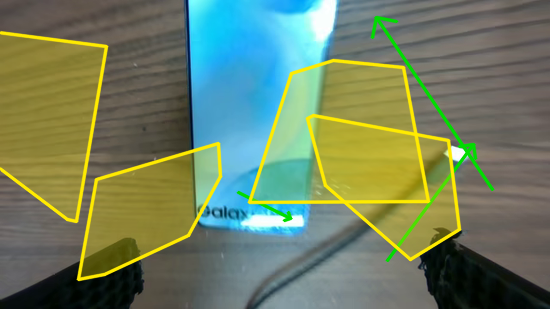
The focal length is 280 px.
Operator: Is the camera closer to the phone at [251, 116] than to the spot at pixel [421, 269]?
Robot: Yes.
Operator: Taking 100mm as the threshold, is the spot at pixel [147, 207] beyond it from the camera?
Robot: Yes.
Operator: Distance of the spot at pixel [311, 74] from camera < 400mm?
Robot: Yes.
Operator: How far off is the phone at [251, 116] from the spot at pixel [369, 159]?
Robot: About 80mm.
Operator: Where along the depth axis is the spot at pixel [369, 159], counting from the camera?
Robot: About 179mm.
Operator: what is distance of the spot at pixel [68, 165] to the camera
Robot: About 184mm.
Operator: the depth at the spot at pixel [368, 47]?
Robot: About 154mm.
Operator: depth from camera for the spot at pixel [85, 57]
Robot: About 159mm.
